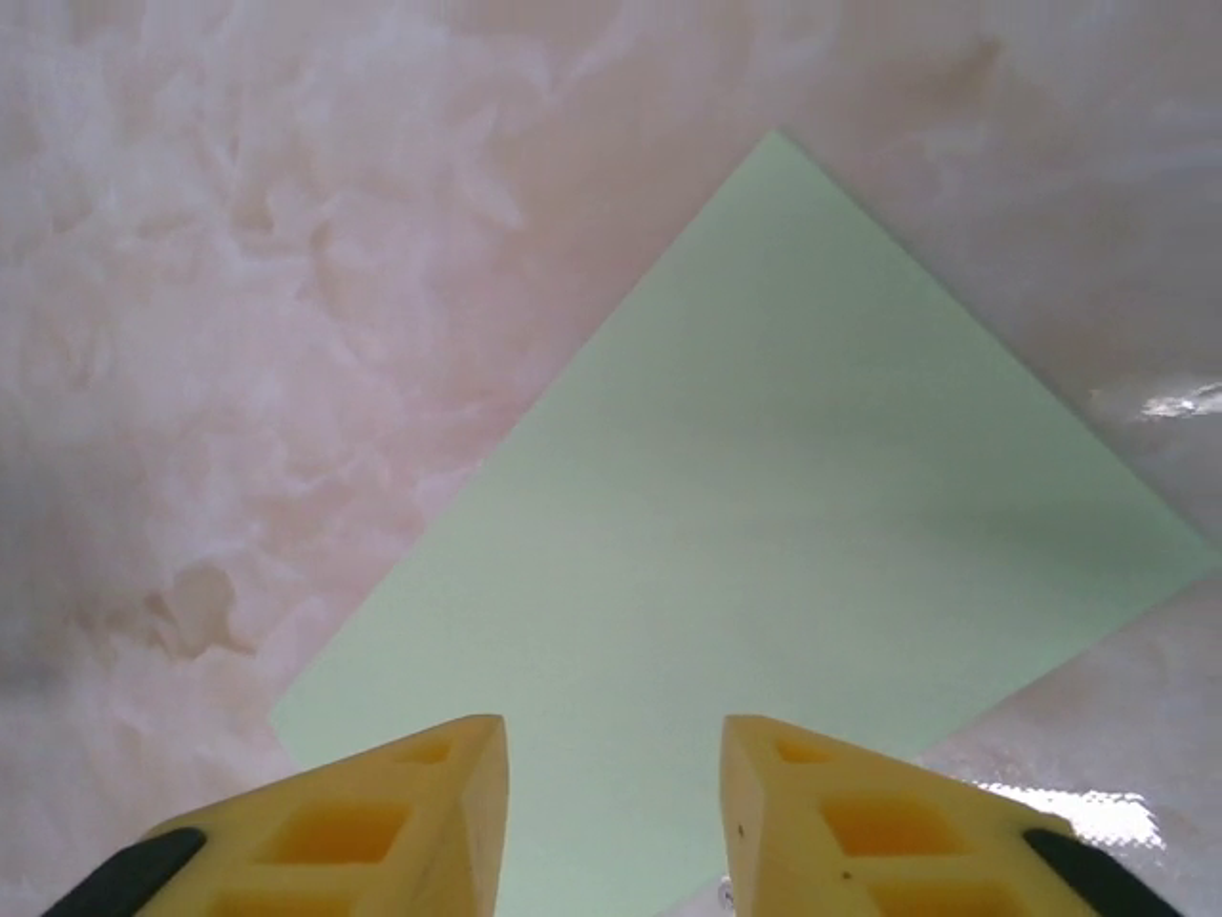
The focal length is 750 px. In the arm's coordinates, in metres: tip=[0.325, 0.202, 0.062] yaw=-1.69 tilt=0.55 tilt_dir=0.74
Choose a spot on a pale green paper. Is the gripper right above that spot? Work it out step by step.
Pale green paper: pixel (791, 497)
Going straight down, the gripper lands at: (736, 625)
Offset right in the picture ~ 0.010 m
Offset up in the picture ~ 0.025 m
Picture right, in the arm's axes = (cos(yaw), sin(yaw)) = (cos(-1.69), sin(-1.69)) = (-0.119, -0.993)
Picture up, in the arm's axes = (-sin(yaw), cos(yaw)) = (0.993, -0.119)
Move = offset right * picture right + offset up * picture up = 0.010 * (-0.119, -0.993) + 0.025 * (0.993, -0.119) = (0.024, -0.013) m
Goal = tip + move = (0.325, 0.202) + (0.024, -0.013) = (0.349, 0.189) m
Distance to move = sqrt(0.024**2 + (-0.013)**2) = 0.027 m
Lined up (within 0.02 m)? 0.027 >= 0.02, so no
